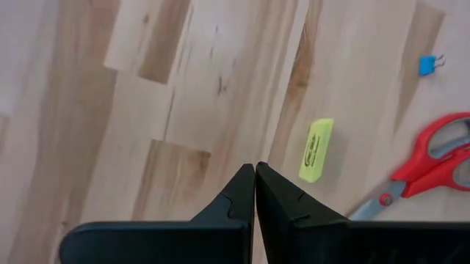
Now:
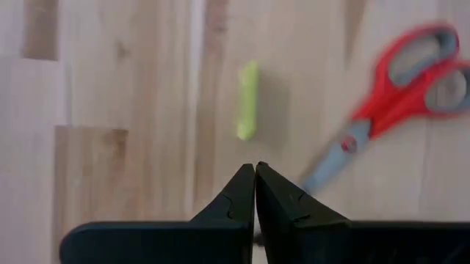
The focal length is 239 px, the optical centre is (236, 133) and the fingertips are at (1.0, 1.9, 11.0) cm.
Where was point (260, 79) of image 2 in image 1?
[332, 129]
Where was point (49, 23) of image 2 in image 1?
[167, 52]
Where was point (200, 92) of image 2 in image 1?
[276, 132]
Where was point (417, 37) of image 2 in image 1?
[455, 121]
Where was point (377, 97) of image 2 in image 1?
[414, 164]
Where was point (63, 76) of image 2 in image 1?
[168, 98]
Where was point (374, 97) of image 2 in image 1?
[411, 163]
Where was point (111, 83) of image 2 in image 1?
[205, 112]
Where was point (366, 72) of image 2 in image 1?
[409, 141]
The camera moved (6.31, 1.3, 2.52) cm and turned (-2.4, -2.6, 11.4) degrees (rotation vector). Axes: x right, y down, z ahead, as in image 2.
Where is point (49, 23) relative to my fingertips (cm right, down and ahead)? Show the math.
Match in image 1: (167, 52)
Lens distortion: small
With the camera's turn undone = (167, 52) rotated by (2.4, 2.6, -11.4) degrees = (162, 56)
Disparity in x = 162 - 49 = 113 px
Pixels from centre = 162 - 236 = -74 px
Depth = (focal length * move right - pixels from centre * move ahead) / disparity = (239 * 6.31 - (-74) * 2.52) / 113 = (1508.09 - (-186.48)) / 113 = 1694.57 / 113 = 15.0 cm
Right of the camera ≈ -11.9 cm
Down from the camera ≈ -7.0 cm
From the fingertips = (right, down, depth) - fingertips = (-11.9, -7.0, 15.0) - (1.0, 1.9, 11.0) = (-12.9, -8.9, 4.0) cm
Between the fingers? no
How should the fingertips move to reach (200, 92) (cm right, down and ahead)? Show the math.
Match in image 1: (276, 132)
Lens distortion: small
With the camera's turn undone = (276, 132) rotated by (2.4, 2.6, -11.4) degrees = (285, 113)
Disparity in x = 285 - 200 = 85 px
Pixels from centre = 285 - 236 = 49 px
Depth = (focal length * move right - pixels from centre * move ahead) / disparity = (239 * 6.31 - 49 * 2.52) / 85 = (1508.09 - 123.48) / 85 = 1384.61 / 85 = 16.3 cm
Right of the camera = (x - centre x) * depth / focal length = (200 - 236) * 16.3 / 239 = -2.5 cm
Down from the camera = (y - centre y) * depth / focal length = (92 - 133) * 16.3 / 239 = -2.8 cm
From the fingertips = (right, down, depth) - fingertips = (-2.5, -2.8, 16.3) - (1.0, 1.9, 11.0) = (-3.5, -4.7, 5.3) cm
Between the fingers? no
